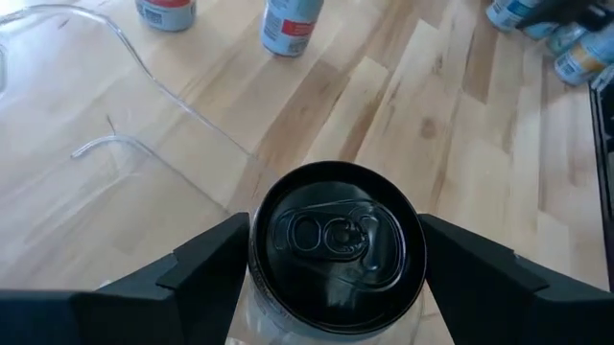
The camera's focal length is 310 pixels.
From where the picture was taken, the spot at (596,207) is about 36.9 cm away.
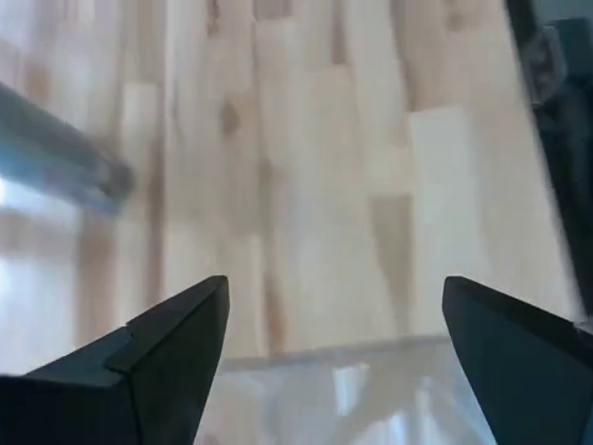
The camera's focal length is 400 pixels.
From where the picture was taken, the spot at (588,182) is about 28.8 cm away.
